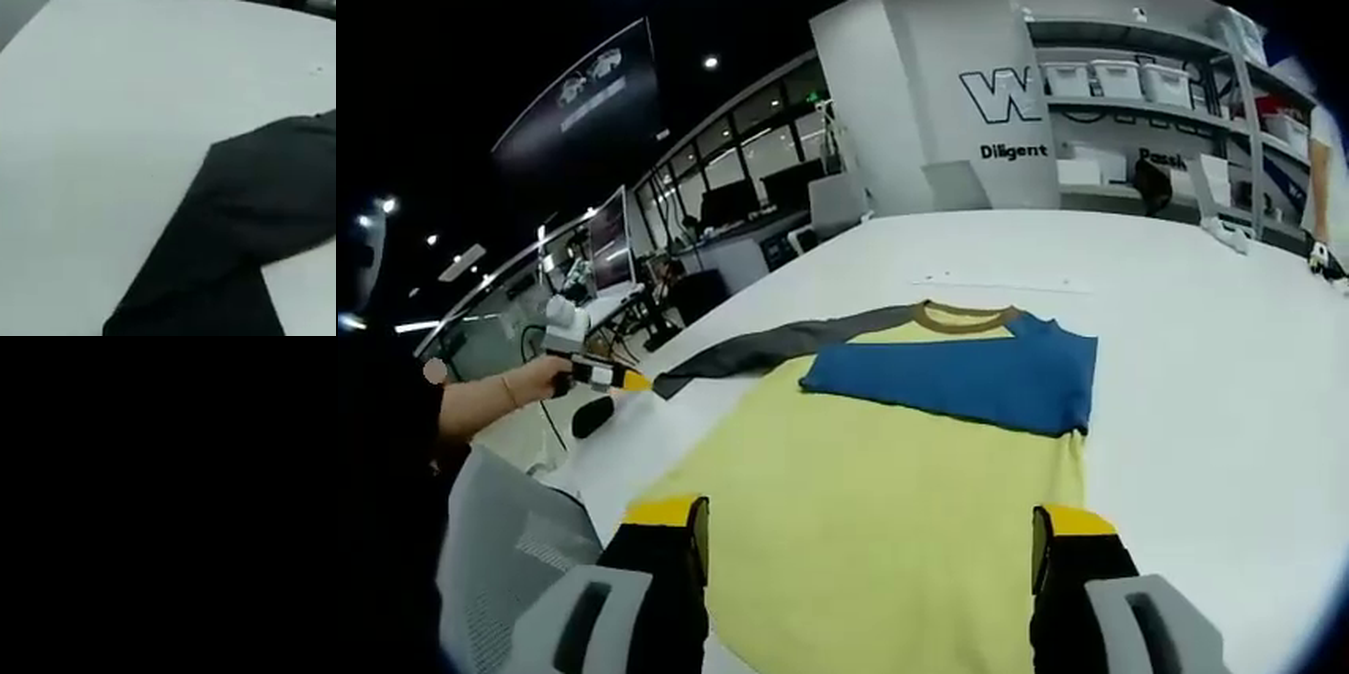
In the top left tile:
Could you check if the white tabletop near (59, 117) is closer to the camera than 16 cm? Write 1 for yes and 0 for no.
0
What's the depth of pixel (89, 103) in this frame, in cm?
31.6 cm
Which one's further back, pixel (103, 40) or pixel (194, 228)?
pixel (103, 40)
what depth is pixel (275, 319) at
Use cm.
15.1 cm
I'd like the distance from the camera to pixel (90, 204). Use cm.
21.0 cm
